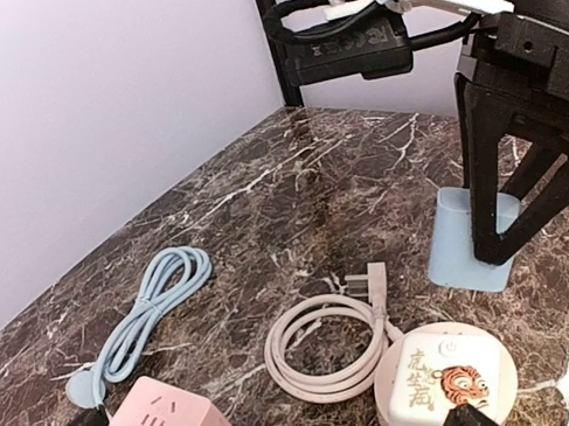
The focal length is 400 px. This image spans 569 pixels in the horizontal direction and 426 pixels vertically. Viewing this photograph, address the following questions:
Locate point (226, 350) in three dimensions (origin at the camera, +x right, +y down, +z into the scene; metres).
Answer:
(-0.053, 0.125, 0.346)

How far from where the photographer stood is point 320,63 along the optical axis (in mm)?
154

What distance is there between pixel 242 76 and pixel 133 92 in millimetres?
249

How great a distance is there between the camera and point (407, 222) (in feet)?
1.399

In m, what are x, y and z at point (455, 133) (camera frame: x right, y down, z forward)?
(0.256, -0.120, 0.559)

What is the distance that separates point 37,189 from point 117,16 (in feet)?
0.955

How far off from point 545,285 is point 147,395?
1.092ft

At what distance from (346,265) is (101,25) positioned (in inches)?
19.56

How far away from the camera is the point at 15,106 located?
17.70 inches

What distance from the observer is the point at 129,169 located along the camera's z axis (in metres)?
0.610

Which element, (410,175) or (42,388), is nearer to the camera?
(42,388)

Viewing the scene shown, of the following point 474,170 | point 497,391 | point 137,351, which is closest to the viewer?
point 474,170

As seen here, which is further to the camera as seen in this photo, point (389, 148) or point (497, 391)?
point (389, 148)

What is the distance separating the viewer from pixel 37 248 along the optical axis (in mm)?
507

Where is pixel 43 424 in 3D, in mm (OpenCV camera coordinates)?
(-237, 208, 308)

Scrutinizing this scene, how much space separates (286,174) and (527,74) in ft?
1.547

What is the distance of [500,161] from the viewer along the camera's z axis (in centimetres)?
47.0

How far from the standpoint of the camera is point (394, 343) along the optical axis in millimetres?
275

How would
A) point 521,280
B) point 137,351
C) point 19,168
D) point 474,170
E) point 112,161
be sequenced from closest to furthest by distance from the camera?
point 474,170, point 521,280, point 137,351, point 19,168, point 112,161

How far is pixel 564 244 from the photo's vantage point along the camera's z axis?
331 mm

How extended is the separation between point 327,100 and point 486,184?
733 mm

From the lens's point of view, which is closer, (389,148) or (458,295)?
(458,295)

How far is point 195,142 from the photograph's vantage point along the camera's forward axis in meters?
0.706
